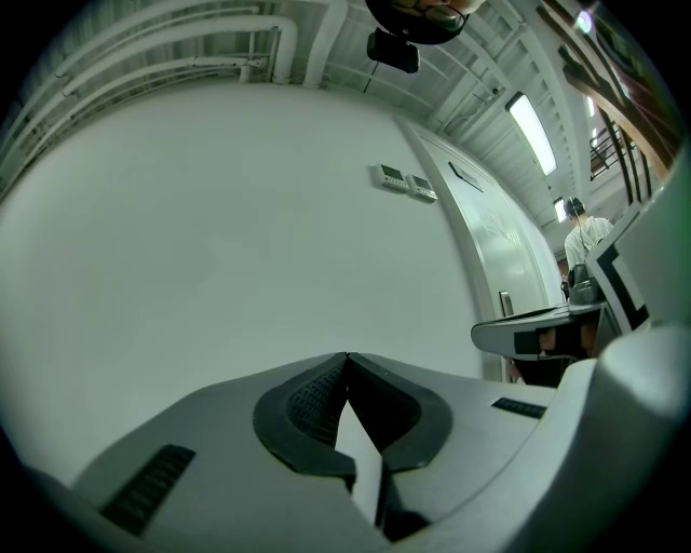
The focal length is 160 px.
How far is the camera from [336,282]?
0.262 meters

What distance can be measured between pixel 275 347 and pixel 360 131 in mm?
709

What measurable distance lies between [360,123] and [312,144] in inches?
12.98

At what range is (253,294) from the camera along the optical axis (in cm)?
21.5

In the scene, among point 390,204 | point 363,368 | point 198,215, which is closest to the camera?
point 363,368

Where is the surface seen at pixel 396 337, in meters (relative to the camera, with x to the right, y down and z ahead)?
(0.089, 0.109, 0.263)

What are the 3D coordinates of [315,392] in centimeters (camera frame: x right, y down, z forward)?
(-1.5, 6.1, 7.3)

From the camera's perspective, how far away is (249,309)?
0.680 ft

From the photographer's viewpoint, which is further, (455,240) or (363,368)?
(455,240)

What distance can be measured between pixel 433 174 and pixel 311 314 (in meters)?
0.655

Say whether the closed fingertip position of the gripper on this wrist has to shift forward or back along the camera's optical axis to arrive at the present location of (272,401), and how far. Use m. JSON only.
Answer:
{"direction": "back", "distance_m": 0.056}

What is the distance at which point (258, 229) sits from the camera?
24.9 centimetres

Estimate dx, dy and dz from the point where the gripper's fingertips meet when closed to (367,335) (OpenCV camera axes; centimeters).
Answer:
(2.7, 4.4, 13.8)

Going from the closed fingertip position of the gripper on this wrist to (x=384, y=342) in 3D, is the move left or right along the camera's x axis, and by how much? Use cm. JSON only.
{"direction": "right", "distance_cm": 5.7}

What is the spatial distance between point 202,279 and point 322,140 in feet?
1.524

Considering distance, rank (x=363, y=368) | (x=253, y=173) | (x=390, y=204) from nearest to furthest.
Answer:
1. (x=363, y=368)
2. (x=253, y=173)
3. (x=390, y=204)

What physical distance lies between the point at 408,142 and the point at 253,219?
0.764 metres

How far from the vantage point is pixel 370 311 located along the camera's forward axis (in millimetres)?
264

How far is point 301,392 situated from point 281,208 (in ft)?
0.953

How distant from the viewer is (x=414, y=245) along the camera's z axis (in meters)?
0.353

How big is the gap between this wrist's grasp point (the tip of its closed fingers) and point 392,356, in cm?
17.7

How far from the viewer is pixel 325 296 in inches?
9.79

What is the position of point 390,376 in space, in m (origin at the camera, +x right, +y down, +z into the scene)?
(0.023, 0.053, 0.075)

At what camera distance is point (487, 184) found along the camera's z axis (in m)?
0.924

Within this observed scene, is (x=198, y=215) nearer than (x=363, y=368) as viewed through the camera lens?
No

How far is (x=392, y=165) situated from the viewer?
45.6 cm

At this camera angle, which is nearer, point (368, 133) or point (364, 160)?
point (364, 160)
